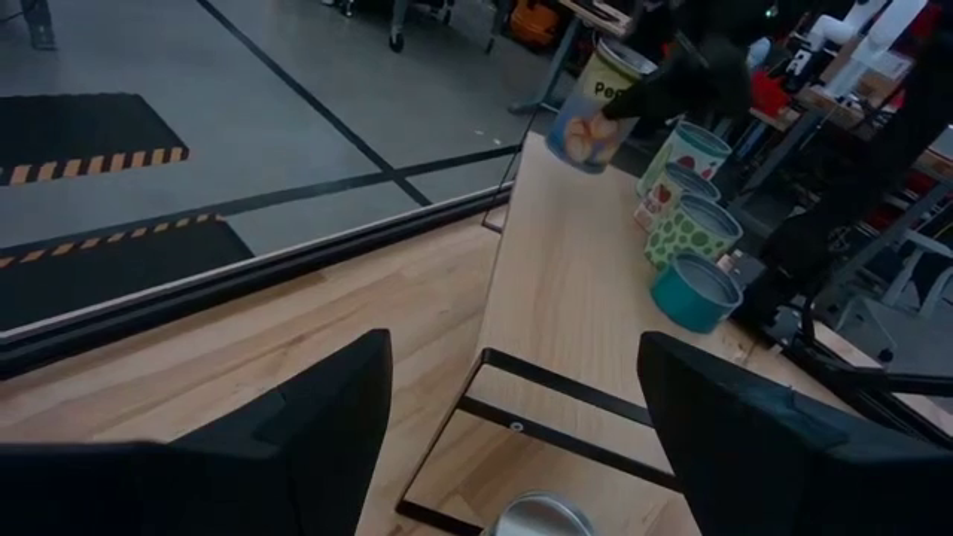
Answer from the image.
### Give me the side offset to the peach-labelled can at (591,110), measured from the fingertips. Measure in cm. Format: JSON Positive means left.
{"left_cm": -8.7}

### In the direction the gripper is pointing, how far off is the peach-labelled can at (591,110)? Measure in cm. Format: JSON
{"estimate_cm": 35.1}

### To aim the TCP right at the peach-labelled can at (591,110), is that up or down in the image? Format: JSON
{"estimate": "up"}

